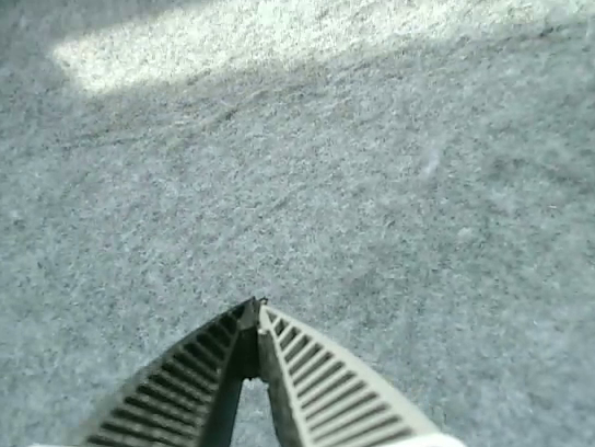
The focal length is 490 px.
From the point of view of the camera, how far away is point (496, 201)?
173 millimetres

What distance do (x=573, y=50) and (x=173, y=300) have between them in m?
0.176

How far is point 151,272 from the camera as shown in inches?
7.99

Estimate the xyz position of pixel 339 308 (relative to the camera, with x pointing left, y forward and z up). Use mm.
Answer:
(-15, 177, -31)

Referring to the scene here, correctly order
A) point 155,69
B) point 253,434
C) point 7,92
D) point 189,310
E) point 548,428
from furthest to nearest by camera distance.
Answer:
point 7,92, point 155,69, point 189,310, point 253,434, point 548,428

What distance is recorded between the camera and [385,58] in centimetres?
20.1

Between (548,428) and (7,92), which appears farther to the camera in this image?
(7,92)

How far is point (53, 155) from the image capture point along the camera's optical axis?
0.236 metres

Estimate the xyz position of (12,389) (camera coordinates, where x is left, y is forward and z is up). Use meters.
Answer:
(0.120, 0.204, -0.070)

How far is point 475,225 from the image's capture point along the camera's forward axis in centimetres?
17.3

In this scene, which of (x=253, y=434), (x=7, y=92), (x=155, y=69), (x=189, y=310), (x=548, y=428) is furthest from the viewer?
(x=7, y=92)

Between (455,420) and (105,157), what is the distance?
0.593 ft

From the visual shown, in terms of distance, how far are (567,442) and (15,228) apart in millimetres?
236

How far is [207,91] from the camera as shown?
221 mm

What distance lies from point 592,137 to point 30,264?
9.12 inches

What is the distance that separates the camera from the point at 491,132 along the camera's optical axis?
0.180 meters

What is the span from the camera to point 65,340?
205mm

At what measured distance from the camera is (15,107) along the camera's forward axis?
9.93 inches

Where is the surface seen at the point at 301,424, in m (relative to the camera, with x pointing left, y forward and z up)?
(-0.001, 0.085, -0.035)

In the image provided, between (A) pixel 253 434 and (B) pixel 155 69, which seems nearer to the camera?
(A) pixel 253 434

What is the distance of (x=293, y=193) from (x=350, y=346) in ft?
0.206

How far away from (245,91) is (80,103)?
8.7cm

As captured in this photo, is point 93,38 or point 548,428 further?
point 93,38
